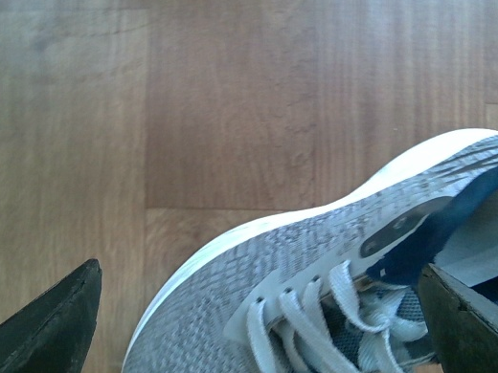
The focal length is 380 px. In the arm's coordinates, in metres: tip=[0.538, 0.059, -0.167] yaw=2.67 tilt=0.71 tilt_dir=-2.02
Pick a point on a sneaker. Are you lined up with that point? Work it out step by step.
Sneaker: pixel (293, 310)
Spot straight below the gripper: (247, 266)
Offset right in the image ≈ 0.018 m
Offset up in the image ≈ -0.017 m
Image right, in the arm's axes = (cos(yaw), sin(yaw)) = (cos(2.67), sin(2.67)) = (-0.891, 0.454)
Image up, in the arm's axes = (-sin(yaw), cos(yaw)) = (-0.454, -0.891)
Move = offset right · image right + offset up · image up = 0.018 · (-0.891, 0.454) + (-0.017) · (-0.454, -0.891) = (-0.008, 0.023) m
Target = tip + move = (0.538, 0.059) + (-0.008, 0.023) = (0.530, 0.082) m
Distance to move = √((-0.008)² + 0.023²) = 0.024 m
Lined up (within 0.02 m)? 0.024 ≥ 0.02, so no
